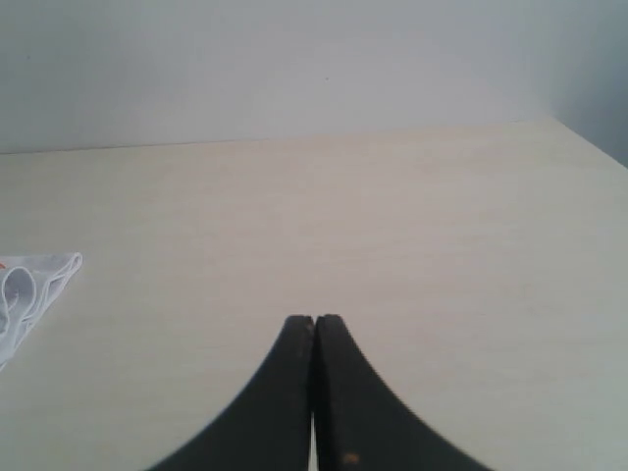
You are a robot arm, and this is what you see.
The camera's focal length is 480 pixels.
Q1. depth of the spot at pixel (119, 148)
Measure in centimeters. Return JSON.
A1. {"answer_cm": 64.5}

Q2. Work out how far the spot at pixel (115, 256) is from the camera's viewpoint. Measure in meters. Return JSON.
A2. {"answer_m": 0.448}

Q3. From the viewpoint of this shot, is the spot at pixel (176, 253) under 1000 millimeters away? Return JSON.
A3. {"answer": true}

